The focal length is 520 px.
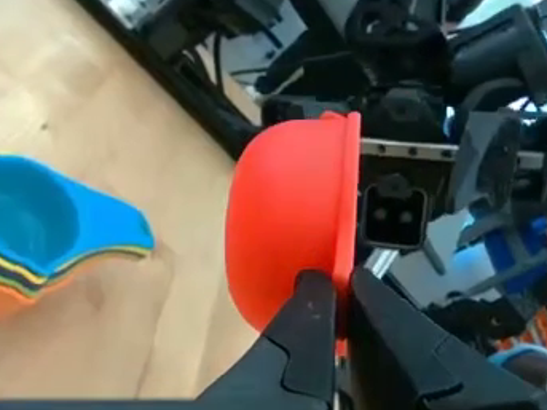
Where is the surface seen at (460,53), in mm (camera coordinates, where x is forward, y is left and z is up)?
(370, -135, 110)

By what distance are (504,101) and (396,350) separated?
1.100 ft

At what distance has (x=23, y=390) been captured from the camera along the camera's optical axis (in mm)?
289

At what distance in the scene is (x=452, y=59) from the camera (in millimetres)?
372

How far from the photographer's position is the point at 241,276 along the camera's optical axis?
12.5 cm

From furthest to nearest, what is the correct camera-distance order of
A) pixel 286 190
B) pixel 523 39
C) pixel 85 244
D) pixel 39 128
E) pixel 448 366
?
1. pixel 39 128
2. pixel 523 39
3. pixel 85 244
4. pixel 286 190
5. pixel 448 366

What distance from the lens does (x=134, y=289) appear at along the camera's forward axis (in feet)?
1.298

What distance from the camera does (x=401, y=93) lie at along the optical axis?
0.327 m

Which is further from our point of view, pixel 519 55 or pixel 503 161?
pixel 519 55

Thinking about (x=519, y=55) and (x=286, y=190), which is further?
(x=519, y=55)

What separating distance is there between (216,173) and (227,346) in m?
0.213

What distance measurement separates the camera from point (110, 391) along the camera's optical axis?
333mm

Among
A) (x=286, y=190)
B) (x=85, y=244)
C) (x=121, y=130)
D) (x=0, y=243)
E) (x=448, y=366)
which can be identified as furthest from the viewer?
(x=121, y=130)

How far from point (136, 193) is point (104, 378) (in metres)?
0.173

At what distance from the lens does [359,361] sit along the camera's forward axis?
8.3 cm

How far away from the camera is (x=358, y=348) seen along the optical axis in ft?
0.276

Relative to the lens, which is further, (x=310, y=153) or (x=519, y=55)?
(x=519, y=55)

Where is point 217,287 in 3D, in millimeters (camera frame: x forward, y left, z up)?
(479, 51, -77)

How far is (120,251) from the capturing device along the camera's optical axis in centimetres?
31.7

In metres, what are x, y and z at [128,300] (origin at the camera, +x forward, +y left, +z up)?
(0.385, 0.108, -0.071)

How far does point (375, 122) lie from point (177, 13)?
320mm

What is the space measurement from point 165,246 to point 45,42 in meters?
0.212

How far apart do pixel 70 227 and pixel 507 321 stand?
642 millimetres
